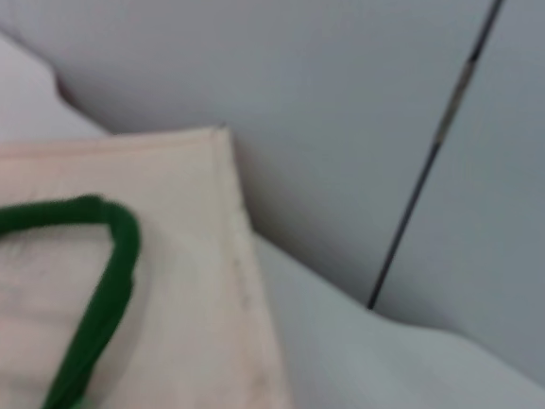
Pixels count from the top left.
- From where this photo was taken, how far away is the point at <527, 281>?
- 11.9 inches
- Which is further off, the point at <271, 209> or the point at <433, 398>?
- the point at <271, 209>
- I'm wondering how far the point at <271, 209> is from the point at <527, 281>.
- 6.8 inches
- farther from camera: the point at <383, 330> than the point at <419, 60>? Answer yes or no.
- yes
- What distance is the point at <451, 385> from the camera at?
- 12.6 inches
- What's the range from the camera to the point at <267, 70>?
- 13.5 inches
- Distance, the point at <451, 385> to the point at <267, 70>?
- 8.2 inches
